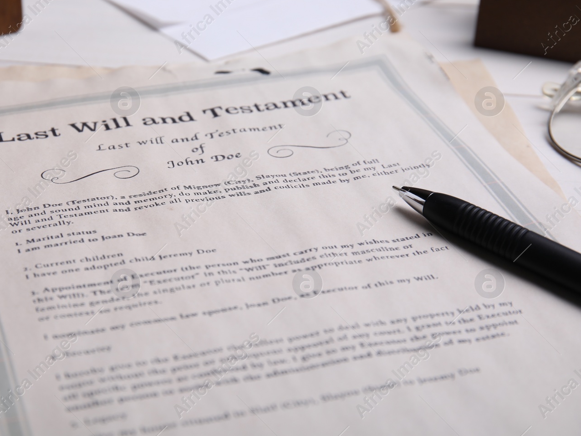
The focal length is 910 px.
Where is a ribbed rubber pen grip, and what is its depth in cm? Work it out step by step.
Location: (490, 231)
Edge pixels: (456, 214), (526, 247)
Size in pixels = √((526 - 456)² + (247 - 214)²) = 77 px
True size ≈ 2.4 cm
Depth = focal length · true size / size in pixels = 910 · 2.4 / 77 = 28.4 cm
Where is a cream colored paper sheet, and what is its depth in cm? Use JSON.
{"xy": [459, 77], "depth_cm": 36.1}
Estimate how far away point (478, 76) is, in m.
0.363
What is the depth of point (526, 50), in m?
0.375
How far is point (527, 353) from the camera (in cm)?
25.9
